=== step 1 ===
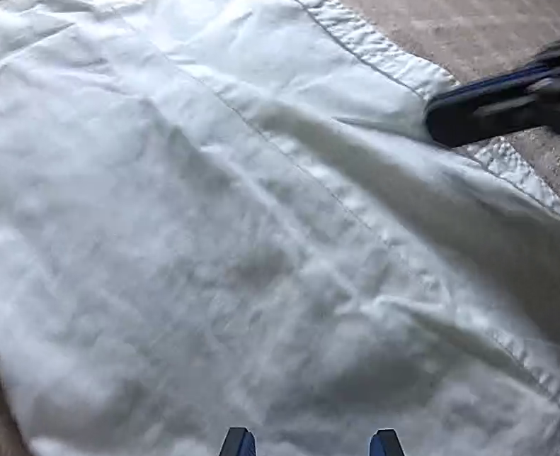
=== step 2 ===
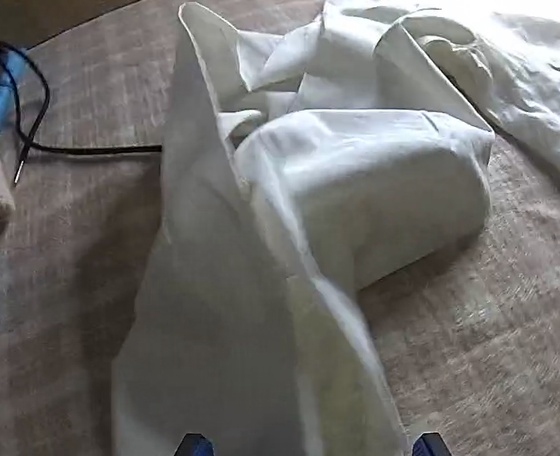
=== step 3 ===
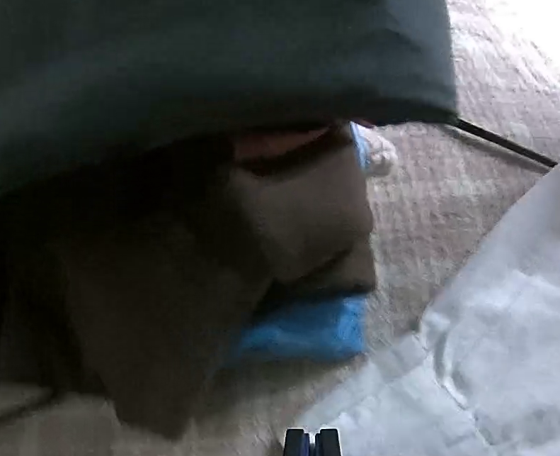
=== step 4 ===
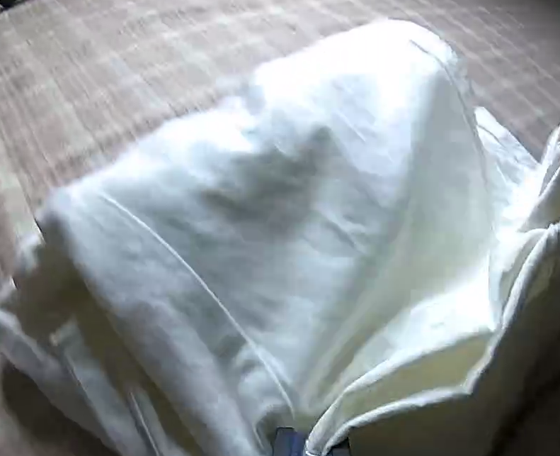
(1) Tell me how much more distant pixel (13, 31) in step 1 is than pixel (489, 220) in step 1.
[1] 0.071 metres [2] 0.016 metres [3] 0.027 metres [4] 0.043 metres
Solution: [4] 0.043 metres
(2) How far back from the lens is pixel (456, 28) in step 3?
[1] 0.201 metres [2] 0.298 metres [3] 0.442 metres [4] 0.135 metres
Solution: [1] 0.201 metres
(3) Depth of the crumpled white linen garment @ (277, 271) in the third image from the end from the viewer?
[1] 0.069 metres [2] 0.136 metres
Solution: [2] 0.136 metres
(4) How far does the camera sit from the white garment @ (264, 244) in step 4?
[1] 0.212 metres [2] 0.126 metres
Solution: [2] 0.126 metres
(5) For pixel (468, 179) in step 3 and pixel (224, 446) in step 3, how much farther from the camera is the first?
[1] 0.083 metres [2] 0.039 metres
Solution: [2] 0.039 metres
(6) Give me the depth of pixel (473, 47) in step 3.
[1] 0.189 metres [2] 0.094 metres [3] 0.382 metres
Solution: [1] 0.189 metres
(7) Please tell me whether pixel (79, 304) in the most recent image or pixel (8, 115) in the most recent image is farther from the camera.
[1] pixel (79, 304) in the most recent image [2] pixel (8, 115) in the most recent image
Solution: [2] pixel (8, 115) in the most recent image
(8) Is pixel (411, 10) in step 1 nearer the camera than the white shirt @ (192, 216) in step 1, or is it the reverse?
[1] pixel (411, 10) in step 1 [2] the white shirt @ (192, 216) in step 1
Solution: [2] the white shirt @ (192, 216) in step 1
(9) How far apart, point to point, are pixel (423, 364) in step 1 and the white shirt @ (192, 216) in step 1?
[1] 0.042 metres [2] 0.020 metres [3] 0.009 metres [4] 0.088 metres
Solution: [4] 0.088 metres
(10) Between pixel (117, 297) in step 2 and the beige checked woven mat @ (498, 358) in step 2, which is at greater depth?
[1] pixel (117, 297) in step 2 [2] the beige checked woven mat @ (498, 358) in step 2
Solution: [1] pixel (117, 297) in step 2
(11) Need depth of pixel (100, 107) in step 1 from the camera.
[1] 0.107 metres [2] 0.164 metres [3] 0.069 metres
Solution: [2] 0.164 metres
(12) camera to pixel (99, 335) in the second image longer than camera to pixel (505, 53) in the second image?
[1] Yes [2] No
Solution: [2] No
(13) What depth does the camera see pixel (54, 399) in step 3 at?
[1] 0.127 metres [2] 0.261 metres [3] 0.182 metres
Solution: [1] 0.127 metres
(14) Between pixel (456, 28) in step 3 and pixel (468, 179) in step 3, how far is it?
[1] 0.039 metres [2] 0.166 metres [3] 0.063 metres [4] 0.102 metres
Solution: [4] 0.102 metres
